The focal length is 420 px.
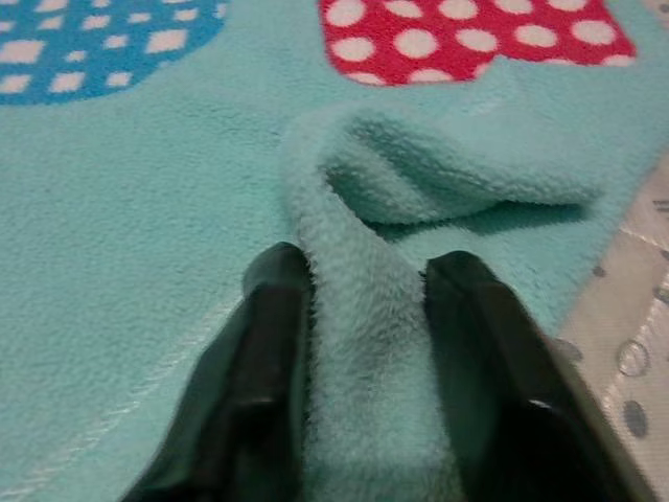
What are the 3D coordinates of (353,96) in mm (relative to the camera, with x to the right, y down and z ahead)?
(6, -56, 155)

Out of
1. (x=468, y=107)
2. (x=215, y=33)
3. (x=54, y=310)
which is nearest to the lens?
(x=54, y=310)

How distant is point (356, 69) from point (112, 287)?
0.395 feet

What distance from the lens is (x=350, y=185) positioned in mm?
97

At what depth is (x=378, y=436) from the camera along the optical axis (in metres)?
0.082

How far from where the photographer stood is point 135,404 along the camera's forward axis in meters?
0.094

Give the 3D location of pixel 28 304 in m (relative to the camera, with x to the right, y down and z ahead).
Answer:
(-0.079, 0.014, 0.108)

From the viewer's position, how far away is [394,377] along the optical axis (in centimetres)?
8.8

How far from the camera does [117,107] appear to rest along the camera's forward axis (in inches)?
6.10

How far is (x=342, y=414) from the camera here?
0.080m

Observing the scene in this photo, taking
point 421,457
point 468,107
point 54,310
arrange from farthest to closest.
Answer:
point 468,107, point 54,310, point 421,457

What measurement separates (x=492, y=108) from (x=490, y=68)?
25mm

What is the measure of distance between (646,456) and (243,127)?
0.142 metres

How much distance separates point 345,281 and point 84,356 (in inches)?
2.61

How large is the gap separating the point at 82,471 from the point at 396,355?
69mm

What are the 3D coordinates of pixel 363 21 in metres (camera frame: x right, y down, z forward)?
(0.012, -0.103, 0.191)

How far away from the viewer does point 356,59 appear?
6.84 inches

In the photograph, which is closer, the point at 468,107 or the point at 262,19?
the point at 468,107

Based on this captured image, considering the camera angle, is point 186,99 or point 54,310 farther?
point 186,99

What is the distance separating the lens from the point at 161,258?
11.4 centimetres

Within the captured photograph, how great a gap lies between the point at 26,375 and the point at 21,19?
0.609 ft

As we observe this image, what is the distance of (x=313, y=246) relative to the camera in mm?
89

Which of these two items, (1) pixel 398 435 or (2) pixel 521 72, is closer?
(1) pixel 398 435
